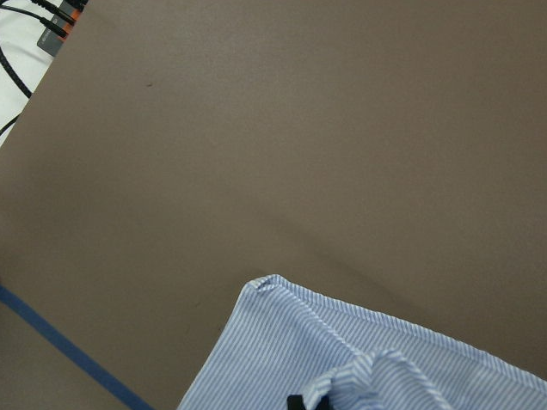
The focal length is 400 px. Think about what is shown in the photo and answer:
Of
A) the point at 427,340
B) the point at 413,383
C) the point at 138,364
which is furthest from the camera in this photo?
the point at 138,364

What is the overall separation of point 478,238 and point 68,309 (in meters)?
0.266

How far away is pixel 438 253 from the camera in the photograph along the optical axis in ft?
0.766

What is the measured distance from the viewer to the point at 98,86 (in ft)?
0.925

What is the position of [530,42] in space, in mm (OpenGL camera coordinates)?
(154, 97, -236)

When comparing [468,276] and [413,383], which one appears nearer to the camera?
[413,383]

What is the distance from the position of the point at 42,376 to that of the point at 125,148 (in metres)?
0.164

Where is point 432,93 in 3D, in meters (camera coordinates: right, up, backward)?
(0.097, 0.068, -0.243)

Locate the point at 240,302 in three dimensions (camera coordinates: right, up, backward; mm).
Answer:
(-20, -61, -246)

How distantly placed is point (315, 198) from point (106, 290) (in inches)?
5.99

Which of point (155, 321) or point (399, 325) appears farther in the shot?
point (155, 321)

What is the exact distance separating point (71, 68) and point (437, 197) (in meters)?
0.265

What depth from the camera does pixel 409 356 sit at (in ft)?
0.743

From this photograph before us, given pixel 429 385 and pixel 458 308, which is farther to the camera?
pixel 458 308

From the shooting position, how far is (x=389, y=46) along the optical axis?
250mm

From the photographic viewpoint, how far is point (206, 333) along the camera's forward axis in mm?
252

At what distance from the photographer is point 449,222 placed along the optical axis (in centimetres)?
23.4

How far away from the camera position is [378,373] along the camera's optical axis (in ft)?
0.664

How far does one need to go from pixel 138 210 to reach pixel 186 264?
0.164 ft

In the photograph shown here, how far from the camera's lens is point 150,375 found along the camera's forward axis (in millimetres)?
255

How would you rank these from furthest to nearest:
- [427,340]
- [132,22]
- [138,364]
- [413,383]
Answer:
[132,22], [138,364], [427,340], [413,383]

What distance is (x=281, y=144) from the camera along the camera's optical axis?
0.840 feet

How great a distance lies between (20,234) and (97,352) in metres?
0.101
